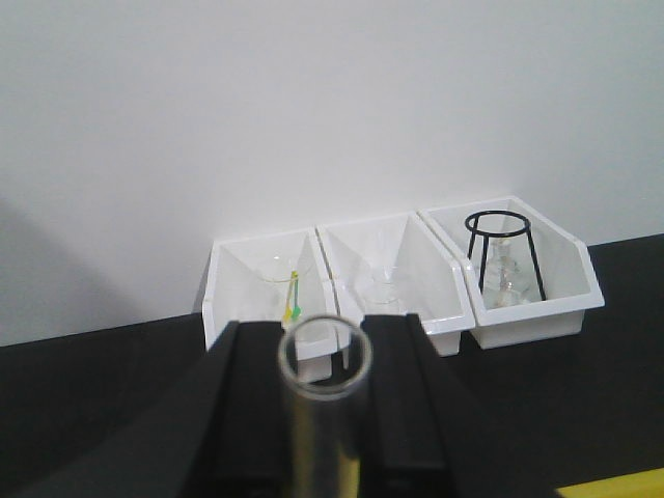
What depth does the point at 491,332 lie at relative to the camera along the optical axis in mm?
644

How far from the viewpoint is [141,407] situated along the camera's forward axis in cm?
63.3

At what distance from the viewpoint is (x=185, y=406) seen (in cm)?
8.3

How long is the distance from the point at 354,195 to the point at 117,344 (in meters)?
0.42

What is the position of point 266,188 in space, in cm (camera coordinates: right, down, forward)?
(-8.2, -5.8, 76.4)

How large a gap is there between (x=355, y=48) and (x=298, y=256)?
1.024ft

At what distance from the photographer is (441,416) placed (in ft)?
0.27

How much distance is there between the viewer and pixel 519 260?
72.3 centimetres

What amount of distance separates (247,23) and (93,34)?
19.4cm

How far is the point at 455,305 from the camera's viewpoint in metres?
0.63

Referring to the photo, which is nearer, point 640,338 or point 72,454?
point 72,454

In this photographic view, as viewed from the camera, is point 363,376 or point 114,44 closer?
point 363,376

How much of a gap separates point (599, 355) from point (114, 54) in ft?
2.34

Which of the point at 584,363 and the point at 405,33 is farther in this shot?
the point at 405,33

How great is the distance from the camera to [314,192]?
777 mm

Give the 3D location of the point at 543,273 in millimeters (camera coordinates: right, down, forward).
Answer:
(311, 65, 724)

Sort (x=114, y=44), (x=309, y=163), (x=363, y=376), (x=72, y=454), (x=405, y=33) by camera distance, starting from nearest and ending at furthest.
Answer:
(x=363, y=376) → (x=72, y=454) → (x=114, y=44) → (x=405, y=33) → (x=309, y=163)

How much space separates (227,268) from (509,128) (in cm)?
47.2

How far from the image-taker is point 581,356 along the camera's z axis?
62.9cm

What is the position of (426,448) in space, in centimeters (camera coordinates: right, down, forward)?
(1.5, 3.3, 7.6)

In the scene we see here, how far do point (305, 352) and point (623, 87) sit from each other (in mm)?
622

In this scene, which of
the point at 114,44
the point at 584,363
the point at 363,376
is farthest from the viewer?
the point at 114,44

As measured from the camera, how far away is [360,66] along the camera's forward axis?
71.5 centimetres
